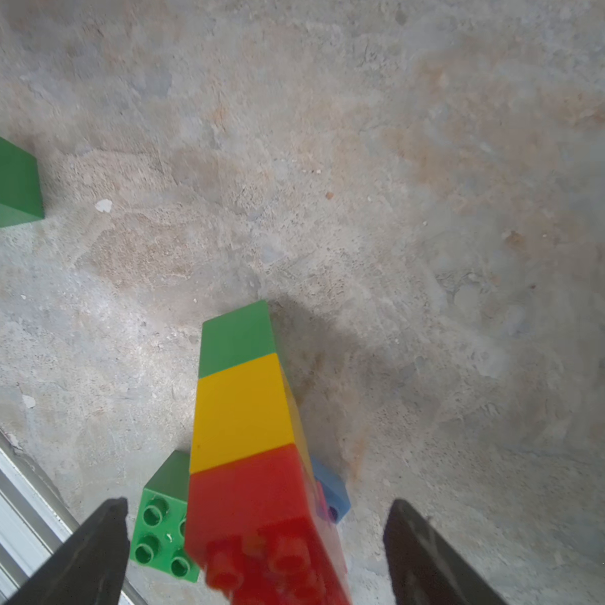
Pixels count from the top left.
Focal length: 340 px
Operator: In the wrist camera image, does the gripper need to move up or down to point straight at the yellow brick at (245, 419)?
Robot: Up
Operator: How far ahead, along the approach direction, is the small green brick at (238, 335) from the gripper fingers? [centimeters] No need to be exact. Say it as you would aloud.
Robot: Seven centimetres
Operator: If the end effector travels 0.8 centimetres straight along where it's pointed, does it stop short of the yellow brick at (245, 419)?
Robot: Yes
